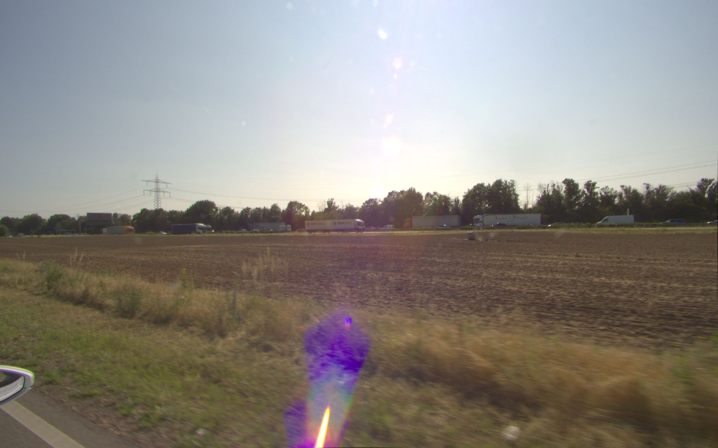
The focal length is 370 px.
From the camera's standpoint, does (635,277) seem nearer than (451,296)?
No

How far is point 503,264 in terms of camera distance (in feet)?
52.2

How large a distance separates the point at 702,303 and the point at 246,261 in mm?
17722

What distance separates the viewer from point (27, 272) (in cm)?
1251

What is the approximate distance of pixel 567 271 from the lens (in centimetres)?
1386

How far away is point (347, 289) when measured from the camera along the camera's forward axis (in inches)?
428

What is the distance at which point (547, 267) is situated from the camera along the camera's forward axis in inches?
594

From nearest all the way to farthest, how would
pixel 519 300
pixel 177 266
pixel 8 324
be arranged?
pixel 8 324 → pixel 519 300 → pixel 177 266

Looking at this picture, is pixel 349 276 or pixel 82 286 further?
pixel 349 276

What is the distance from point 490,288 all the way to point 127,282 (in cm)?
921

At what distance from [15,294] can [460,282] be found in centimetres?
1199

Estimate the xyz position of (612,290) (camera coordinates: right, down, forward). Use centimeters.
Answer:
(688, 156, 997)

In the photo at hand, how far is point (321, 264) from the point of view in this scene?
56.1ft

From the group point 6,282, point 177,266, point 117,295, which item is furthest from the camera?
point 177,266

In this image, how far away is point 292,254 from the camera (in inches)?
880

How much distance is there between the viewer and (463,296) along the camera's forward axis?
955 centimetres

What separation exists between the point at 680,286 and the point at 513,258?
7.84 meters

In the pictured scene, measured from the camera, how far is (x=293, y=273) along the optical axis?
14.6 metres

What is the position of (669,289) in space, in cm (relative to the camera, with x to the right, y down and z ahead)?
(851, 155, 1009)

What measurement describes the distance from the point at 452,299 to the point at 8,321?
8819 mm

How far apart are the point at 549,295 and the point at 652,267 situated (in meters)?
9.42

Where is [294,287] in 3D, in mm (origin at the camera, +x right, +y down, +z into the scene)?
(-2024, 1695, 11430)

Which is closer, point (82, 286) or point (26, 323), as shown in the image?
point (26, 323)
